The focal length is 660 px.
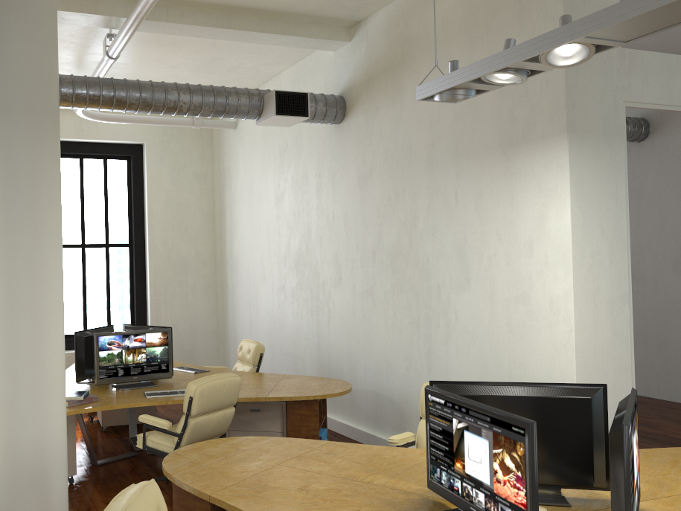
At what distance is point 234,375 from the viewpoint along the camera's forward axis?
546 cm

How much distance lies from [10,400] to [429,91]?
2985 mm

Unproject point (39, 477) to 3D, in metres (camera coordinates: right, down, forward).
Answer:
(-1.62, 1.21, 3.34)

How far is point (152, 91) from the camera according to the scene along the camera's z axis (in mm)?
6240

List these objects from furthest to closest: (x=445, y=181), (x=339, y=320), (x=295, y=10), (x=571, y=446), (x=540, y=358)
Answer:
1. (x=339, y=320)
2. (x=295, y=10)
3. (x=445, y=181)
4. (x=540, y=358)
5. (x=571, y=446)

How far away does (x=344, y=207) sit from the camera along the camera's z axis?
24.4 ft

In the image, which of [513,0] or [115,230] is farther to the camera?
[115,230]

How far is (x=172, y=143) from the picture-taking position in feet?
34.5

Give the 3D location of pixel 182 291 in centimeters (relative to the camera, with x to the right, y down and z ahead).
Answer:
(-256, 60, 1056)

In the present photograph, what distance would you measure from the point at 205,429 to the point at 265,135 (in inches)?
197

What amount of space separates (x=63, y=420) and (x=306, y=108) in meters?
4.29

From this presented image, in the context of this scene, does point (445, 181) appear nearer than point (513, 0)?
No

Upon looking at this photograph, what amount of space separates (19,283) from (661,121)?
8.87m

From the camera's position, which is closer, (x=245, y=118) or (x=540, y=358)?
(x=540, y=358)

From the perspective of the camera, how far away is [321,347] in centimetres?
792

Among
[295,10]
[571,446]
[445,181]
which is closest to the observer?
[571,446]

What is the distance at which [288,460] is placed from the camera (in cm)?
392

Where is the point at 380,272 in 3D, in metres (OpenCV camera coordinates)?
(0.39, 0.17, 6.90)

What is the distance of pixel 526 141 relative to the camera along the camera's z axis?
5.30 meters

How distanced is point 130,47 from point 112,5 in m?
1.31

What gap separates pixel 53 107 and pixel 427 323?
12.9 feet

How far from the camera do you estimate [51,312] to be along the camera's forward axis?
3.44 metres

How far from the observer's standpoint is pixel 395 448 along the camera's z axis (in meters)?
4.25
